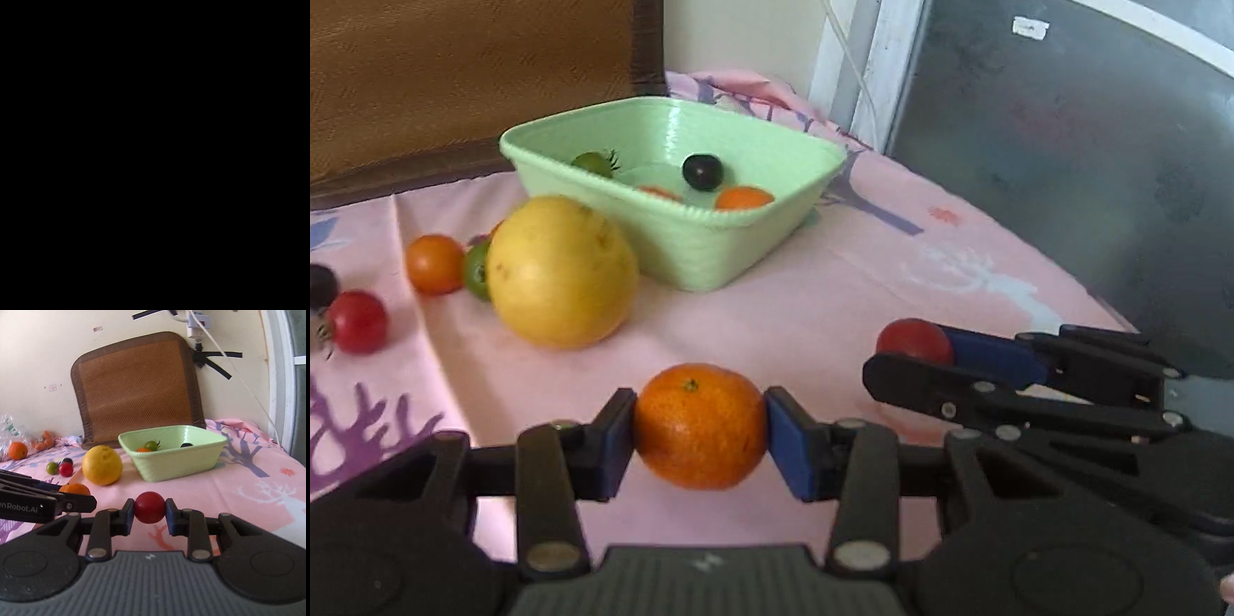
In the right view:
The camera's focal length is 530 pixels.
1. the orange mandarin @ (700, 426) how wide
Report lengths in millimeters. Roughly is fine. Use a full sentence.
To grasp the orange mandarin @ (700, 426), the gripper must open about 33 mm.
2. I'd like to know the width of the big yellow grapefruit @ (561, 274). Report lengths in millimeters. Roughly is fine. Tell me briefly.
The big yellow grapefruit @ (561, 274) is roughly 63 mm across.
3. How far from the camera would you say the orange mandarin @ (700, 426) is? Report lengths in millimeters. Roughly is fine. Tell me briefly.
The camera depth at the orange mandarin @ (700, 426) is 122 mm.
